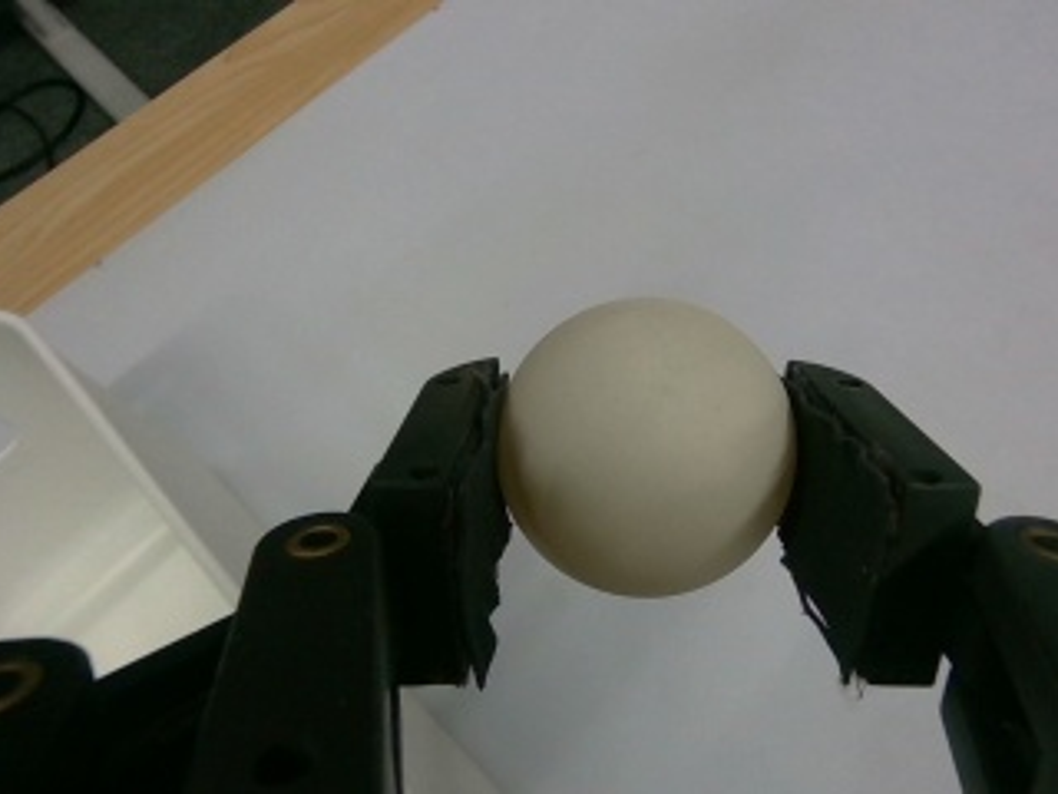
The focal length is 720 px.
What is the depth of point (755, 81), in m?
0.318
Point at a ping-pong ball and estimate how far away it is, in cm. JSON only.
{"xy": [659, 444], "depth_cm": 8.3}
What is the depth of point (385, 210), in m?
0.304
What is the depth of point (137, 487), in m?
0.244
